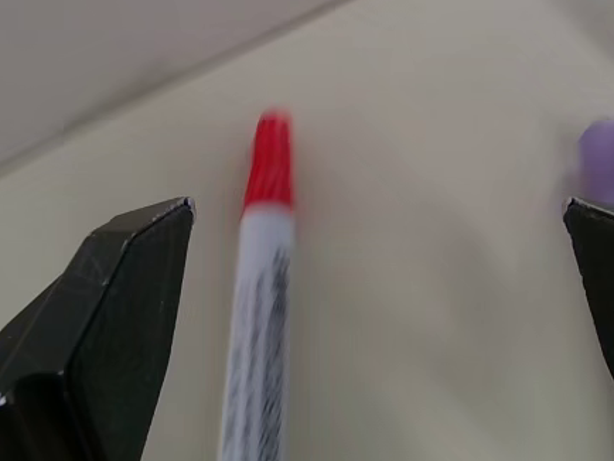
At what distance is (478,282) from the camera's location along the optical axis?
144 mm

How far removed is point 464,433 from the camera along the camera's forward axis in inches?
5.09

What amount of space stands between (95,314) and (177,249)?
30 millimetres

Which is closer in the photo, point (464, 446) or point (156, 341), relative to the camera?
point (156, 341)

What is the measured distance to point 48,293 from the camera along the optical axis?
71 millimetres

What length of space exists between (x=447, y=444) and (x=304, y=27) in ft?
0.434

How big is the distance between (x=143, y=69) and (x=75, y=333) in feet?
0.419

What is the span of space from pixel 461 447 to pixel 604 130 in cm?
9.4

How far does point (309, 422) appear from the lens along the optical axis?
0.429ft

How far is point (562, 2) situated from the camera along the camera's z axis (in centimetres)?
18.7

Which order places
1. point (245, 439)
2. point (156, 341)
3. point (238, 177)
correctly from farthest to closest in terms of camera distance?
point (238, 177) > point (245, 439) > point (156, 341)

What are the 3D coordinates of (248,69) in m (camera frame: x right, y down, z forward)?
(-0.018, -0.051, 0.174)

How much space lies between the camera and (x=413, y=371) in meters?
0.135

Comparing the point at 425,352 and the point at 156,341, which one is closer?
the point at 156,341

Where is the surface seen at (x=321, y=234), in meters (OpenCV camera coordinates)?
(0.004, 0.001, 0.149)

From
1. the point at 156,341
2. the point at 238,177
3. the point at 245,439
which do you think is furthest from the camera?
the point at 238,177

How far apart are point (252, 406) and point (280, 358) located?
0.040 feet

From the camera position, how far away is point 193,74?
0.568 feet

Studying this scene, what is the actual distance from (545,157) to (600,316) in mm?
82

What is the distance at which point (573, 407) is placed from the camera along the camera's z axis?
0.430 ft

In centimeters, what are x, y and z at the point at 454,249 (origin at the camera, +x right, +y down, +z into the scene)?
(3.9, 0.5, 14.8)

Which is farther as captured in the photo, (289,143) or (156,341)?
(289,143)

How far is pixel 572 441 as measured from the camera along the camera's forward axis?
12.8 cm
